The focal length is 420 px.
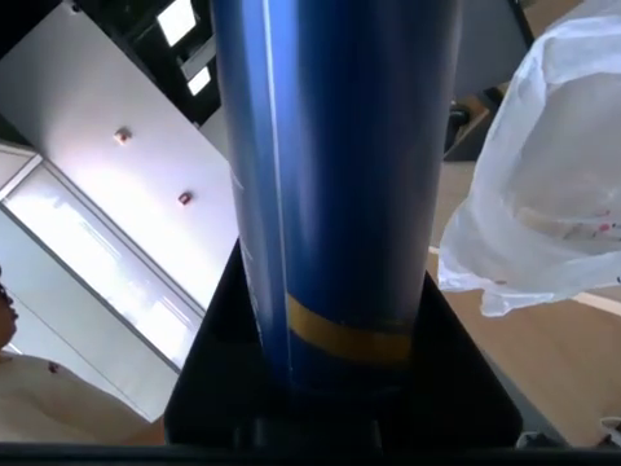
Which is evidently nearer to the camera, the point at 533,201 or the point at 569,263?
the point at 569,263

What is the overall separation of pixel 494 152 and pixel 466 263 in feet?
0.490

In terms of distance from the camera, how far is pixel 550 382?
1251 mm

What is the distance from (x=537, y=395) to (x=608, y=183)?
1024mm

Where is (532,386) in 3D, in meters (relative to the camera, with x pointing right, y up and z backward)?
(0.636, -0.441, -1.248)

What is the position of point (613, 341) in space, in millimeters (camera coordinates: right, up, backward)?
(858, -307, -1243)

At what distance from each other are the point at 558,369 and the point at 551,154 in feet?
3.228

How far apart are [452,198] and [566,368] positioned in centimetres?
81.7

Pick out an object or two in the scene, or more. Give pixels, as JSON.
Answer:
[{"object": "tube", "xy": [326, 168]}]

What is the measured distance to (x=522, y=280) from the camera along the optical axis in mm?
392

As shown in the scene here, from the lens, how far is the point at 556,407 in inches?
50.83

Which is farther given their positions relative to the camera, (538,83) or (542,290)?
(538,83)

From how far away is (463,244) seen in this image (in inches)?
17.97

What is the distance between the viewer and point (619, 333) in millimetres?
1238

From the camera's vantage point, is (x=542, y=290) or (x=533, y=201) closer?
(x=542, y=290)

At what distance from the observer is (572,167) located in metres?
0.488

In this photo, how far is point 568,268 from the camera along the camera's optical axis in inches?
15.10

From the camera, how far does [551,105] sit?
1.587ft
